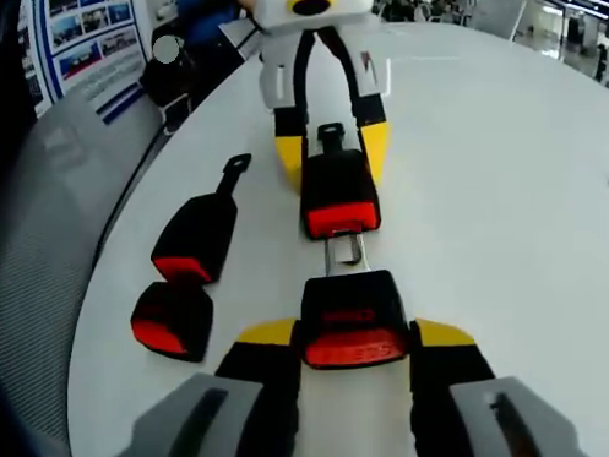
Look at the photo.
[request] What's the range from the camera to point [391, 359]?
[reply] about 0.102 metres
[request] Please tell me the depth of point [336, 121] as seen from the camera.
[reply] about 0.289 metres
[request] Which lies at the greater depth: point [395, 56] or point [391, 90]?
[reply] point [395, 56]
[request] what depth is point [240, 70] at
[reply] about 0.673 metres
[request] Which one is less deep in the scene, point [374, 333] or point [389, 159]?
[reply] point [374, 333]
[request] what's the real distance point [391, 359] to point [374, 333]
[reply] about 0.016 metres
